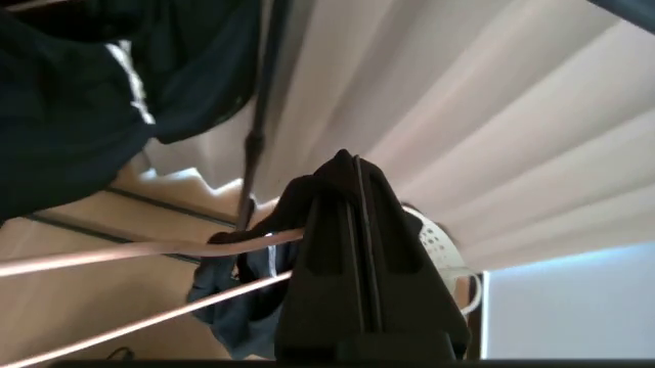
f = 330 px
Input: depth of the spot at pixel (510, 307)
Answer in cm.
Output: 117.3 centimeters
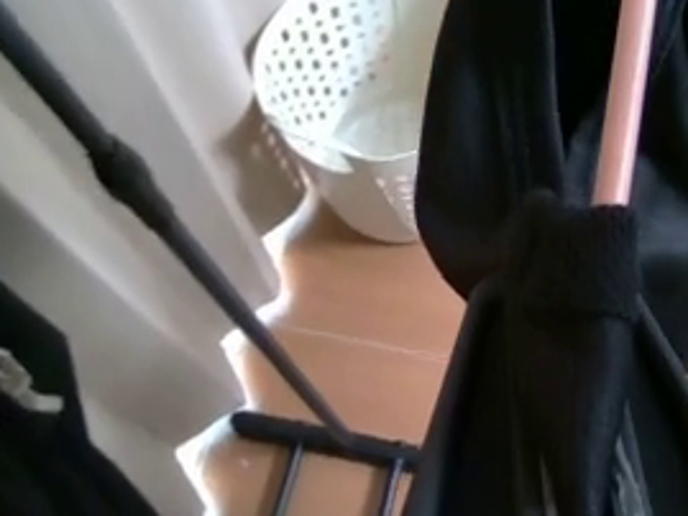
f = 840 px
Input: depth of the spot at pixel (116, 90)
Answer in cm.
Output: 95.4 centimeters
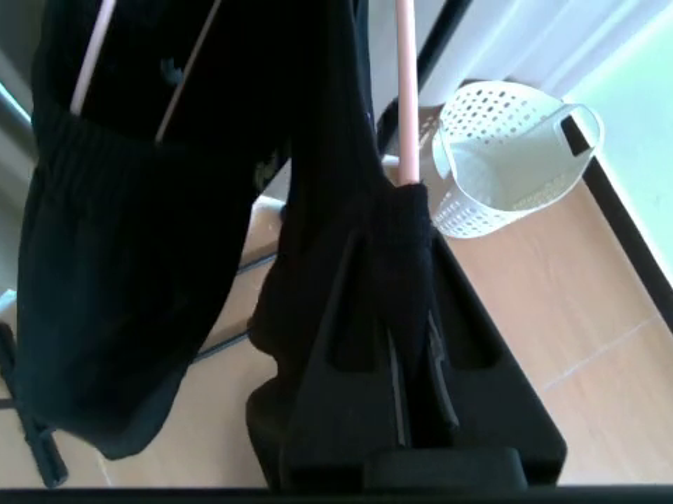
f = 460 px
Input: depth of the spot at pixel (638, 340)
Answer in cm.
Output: 140.0 centimeters
